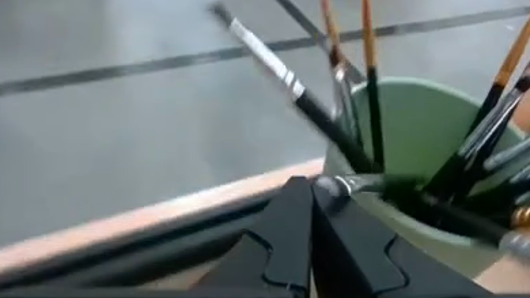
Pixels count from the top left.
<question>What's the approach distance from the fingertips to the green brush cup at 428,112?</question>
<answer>It's 8.1 cm.</answer>
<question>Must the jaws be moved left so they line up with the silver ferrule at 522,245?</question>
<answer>No.</answer>
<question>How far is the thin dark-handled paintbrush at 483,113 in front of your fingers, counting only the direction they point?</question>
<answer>Approx. 7.0 cm.</answer>
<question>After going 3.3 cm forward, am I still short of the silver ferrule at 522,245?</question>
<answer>No.</answer>
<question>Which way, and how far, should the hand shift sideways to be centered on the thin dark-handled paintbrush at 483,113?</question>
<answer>Something like 7.6 cm to the right.</answer>
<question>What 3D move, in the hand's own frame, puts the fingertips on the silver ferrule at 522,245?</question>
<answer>In the gripper's own frame, the offset from the fingertips to the silver ferrule at 522,245 is 6.7 cm to the right, 2.3 cm down and 1.6 cm forward.</answer>
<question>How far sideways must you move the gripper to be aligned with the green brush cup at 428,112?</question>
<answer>5.8 cm to the right to line up with the green brush cup at 428,112.</answer>
